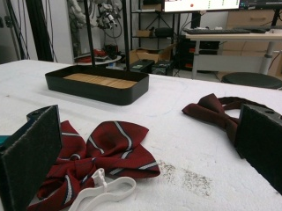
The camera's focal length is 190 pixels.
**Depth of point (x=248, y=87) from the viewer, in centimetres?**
It's roughly 38.9 centimetres from the lens.

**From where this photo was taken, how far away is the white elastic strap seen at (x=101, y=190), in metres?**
Approximately 0.147 metres.

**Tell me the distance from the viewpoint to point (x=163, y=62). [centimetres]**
Roughly 195.5 centimetres.

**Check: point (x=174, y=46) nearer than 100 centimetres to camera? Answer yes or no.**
no

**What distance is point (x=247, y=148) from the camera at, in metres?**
Estimated at 0.092 metres.

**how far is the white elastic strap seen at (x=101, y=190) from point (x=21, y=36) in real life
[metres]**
Just about 1.447 metres.

